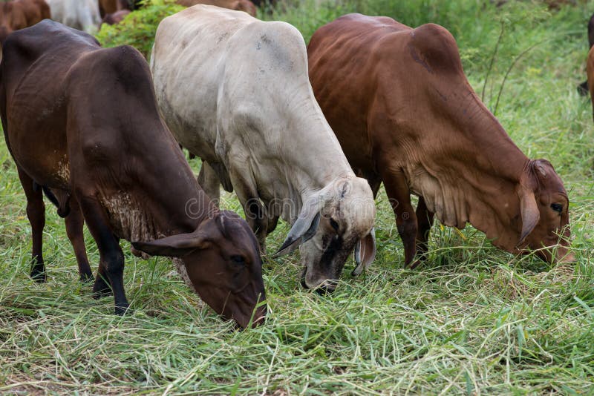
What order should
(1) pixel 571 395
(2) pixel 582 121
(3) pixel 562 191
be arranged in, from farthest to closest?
(2) pixel 582 121, (3) pixel 562 191, (1) pixel 571 395

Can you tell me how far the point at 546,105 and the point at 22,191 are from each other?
5519 millimetres

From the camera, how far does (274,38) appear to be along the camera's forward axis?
477 cm

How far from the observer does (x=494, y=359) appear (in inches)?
136

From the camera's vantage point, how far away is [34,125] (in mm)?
4355

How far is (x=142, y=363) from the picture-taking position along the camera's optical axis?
348cm

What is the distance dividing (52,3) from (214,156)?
7.07m

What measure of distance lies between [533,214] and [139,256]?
217 centimetres

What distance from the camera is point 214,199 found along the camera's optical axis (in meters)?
5.91

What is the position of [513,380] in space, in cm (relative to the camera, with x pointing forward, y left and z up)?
(336, -94, -79)

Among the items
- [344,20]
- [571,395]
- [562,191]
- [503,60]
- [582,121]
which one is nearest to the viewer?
[571,395]

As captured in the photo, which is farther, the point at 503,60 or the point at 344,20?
the point at 503,60

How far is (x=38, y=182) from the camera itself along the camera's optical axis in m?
4.58

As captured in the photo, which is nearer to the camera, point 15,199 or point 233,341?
point 233,341

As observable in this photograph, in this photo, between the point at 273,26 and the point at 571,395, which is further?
the point at 273,26

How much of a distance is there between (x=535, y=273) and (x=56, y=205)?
10.1 ft

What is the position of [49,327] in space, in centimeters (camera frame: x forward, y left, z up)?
(388, 124, -65)

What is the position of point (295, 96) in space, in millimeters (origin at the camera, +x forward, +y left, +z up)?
(4547, 11, 599)

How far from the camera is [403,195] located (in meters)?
4.81

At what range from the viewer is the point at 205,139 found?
5254 millimetres

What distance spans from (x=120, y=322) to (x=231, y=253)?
749 mm

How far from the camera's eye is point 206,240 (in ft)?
11.8

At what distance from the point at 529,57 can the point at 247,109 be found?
680 centimetres
